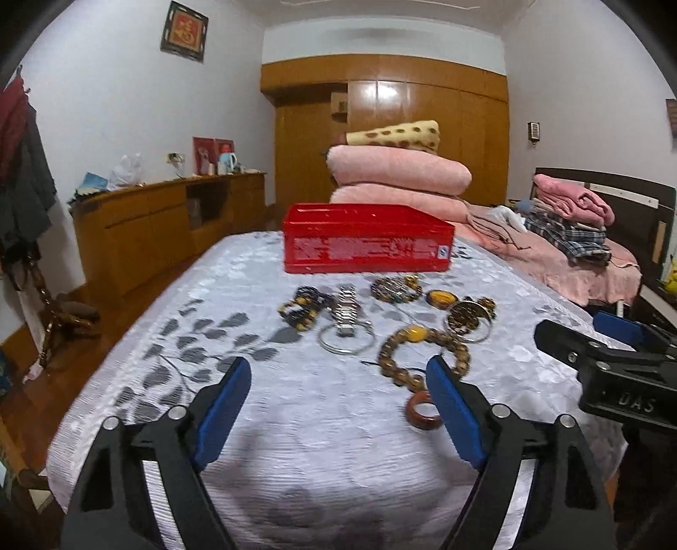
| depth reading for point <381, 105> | 280.7 cm. |
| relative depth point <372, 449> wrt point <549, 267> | -70.8 cm. |
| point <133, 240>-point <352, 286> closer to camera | Point <352, 286>. |
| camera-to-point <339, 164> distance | 105.0 cm. |
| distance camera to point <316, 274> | 34.2 cm. |
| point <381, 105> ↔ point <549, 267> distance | 308.1 cm. |
